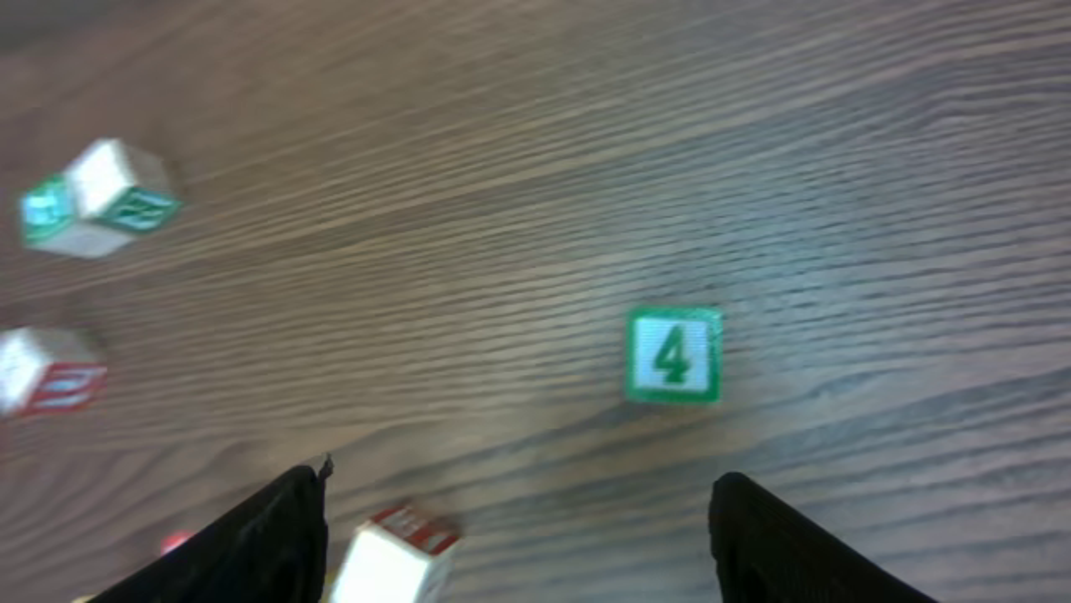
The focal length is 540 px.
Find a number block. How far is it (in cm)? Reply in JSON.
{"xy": [675, 334], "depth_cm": 17.1}
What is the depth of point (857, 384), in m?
0.181
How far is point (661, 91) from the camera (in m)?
0.213
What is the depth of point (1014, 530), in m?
0.164
